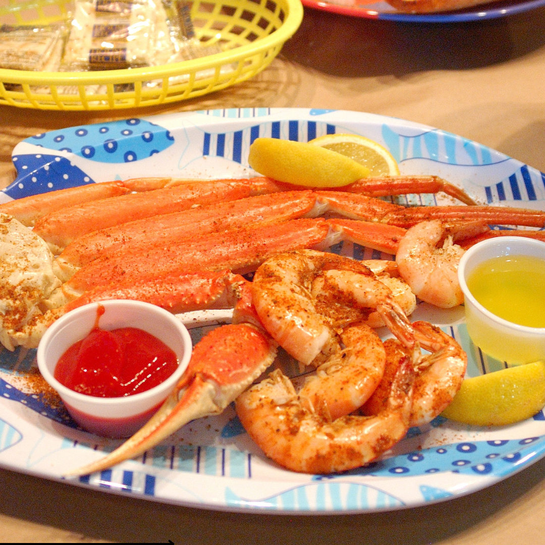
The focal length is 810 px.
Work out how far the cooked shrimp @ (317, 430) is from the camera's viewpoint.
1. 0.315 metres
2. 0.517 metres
1
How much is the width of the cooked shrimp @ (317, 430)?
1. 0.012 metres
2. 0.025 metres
2
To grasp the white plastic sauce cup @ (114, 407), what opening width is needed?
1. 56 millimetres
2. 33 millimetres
1
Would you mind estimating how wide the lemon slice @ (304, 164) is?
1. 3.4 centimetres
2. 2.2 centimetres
2
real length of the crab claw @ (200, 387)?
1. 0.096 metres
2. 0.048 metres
1
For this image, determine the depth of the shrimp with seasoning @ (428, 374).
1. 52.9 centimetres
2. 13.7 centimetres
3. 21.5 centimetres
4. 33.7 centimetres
4
